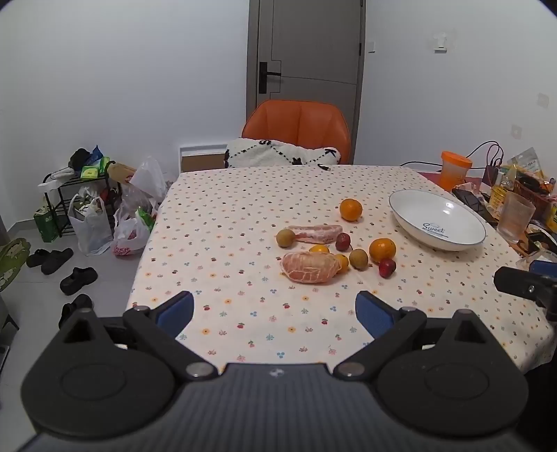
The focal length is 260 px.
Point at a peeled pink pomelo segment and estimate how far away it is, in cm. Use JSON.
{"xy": [308, 267], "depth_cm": 30.7}
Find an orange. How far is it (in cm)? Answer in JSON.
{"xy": [351, 209], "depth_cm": 43.3}
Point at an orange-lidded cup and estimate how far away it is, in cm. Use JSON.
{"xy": [457, 165], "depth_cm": 58.1}
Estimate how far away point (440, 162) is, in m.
1.12
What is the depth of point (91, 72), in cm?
120.6
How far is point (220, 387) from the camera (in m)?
0.05
